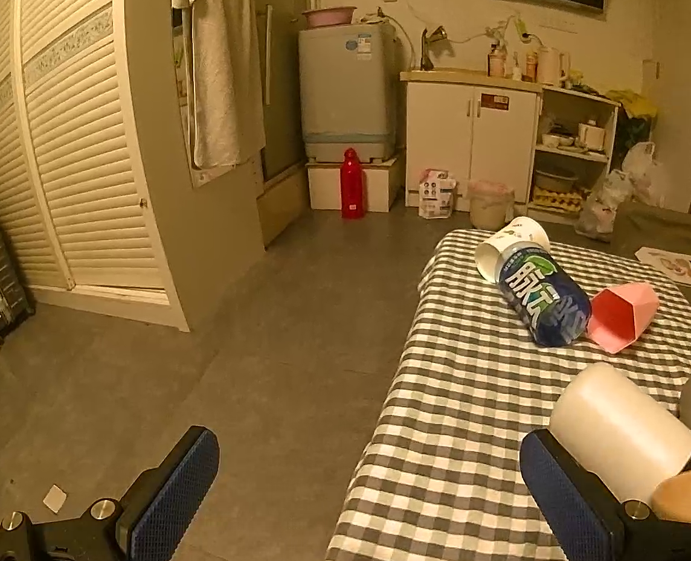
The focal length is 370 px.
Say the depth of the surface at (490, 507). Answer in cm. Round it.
19 centimeters

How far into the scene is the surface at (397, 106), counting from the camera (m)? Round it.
1.98 meters

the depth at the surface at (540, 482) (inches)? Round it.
3 inches

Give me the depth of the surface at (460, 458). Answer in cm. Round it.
23 centimeters

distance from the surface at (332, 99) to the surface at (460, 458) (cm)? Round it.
198 centimeters

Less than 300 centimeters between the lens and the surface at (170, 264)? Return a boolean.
true

